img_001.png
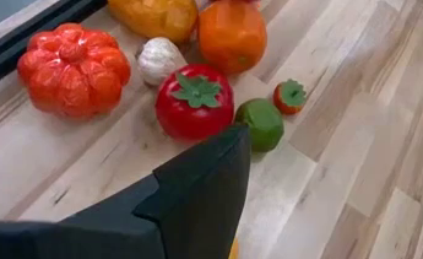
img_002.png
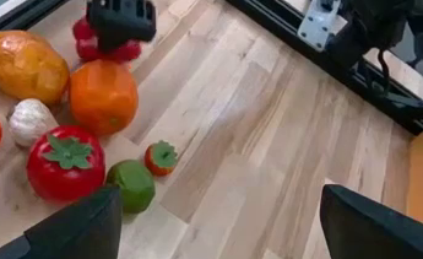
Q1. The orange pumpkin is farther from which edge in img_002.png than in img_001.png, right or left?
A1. Right.

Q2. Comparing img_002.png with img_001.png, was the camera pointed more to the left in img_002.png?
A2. No.

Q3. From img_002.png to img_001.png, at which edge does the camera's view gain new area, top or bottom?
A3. Bottom.

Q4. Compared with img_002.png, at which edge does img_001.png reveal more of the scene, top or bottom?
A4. Bottom.

